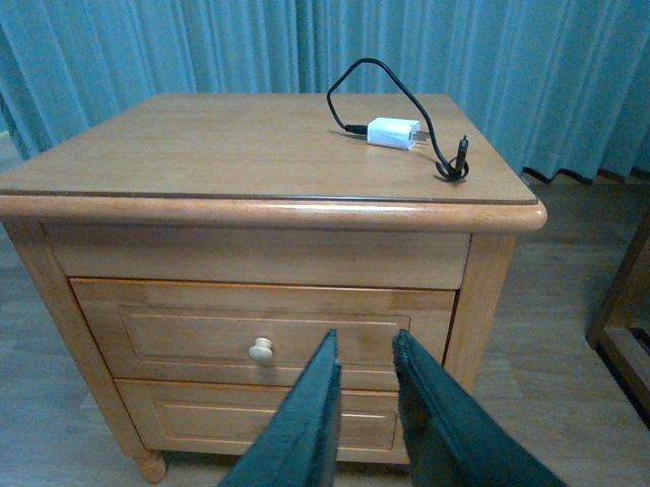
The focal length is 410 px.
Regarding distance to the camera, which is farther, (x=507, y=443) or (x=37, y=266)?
(x=37, y=266)

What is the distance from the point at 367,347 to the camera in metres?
0.42

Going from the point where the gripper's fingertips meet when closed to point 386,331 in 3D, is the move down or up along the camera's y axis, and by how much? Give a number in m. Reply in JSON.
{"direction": "down", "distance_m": 0.060}

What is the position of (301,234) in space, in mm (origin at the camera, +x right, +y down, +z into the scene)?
(-21, -12, 346)

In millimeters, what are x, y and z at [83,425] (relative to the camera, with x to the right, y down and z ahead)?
(-421, 309, 698)

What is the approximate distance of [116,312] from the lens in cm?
41.3

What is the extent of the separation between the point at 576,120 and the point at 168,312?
1529 millimetres

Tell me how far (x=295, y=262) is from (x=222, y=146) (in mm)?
167

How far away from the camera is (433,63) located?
1330 mm

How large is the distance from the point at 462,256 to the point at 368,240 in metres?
0.08

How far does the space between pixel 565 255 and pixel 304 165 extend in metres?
1.04

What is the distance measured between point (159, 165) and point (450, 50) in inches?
47.77

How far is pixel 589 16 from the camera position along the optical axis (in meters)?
1.23

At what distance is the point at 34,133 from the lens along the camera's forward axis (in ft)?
4.59

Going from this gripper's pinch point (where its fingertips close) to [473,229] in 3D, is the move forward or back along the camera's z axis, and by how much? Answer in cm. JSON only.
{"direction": "forward", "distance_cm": 22.3}

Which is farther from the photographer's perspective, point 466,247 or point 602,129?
point 602,129

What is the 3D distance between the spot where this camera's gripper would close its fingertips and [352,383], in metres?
0.37

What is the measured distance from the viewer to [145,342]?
0.43 meters

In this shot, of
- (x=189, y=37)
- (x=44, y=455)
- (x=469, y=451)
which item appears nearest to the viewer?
(x=469, y=451)

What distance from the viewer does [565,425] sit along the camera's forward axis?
2.284 ft

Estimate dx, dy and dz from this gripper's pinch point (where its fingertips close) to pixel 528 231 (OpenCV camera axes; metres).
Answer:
(0.154, -0.036, 0.220)

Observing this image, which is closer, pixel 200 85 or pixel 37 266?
pixel 37 266

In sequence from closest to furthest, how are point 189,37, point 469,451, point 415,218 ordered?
point 469,451
point 415,218
point 189,37

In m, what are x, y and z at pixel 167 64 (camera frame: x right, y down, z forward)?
(-0.493, -0.575, 1.251)

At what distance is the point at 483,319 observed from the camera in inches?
15.06

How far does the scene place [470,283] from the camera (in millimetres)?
361

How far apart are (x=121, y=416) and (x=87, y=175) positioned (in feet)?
1.04
